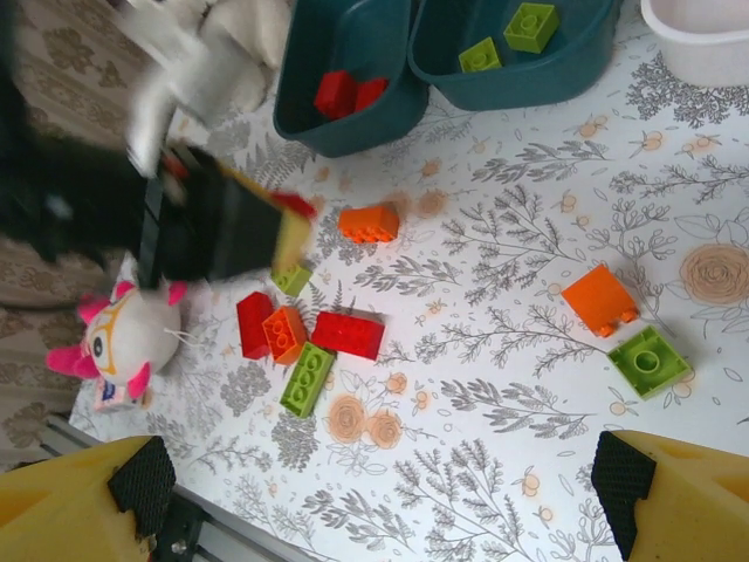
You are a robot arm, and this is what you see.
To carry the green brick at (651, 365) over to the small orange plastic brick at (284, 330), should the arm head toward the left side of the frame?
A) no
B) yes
B)
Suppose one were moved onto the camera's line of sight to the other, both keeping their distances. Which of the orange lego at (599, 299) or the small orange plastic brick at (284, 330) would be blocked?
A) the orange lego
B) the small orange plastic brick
B)
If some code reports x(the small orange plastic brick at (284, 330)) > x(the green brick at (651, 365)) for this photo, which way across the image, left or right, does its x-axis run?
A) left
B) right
A)
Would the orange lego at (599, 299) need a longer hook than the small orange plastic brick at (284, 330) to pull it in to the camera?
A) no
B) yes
A)
